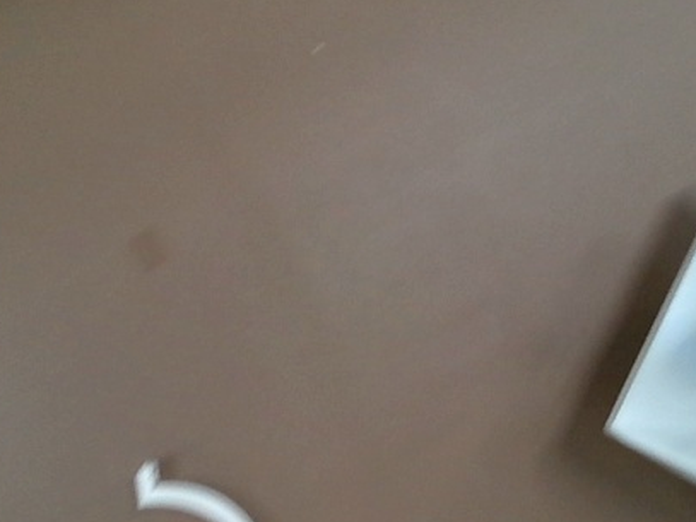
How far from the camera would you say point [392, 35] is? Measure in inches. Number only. 22.4
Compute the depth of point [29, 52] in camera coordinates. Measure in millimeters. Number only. 530
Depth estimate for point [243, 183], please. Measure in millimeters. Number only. 535
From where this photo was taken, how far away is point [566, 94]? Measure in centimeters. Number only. 57.9
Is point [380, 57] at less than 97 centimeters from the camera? yes
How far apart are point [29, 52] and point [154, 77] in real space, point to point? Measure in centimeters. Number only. 10.0
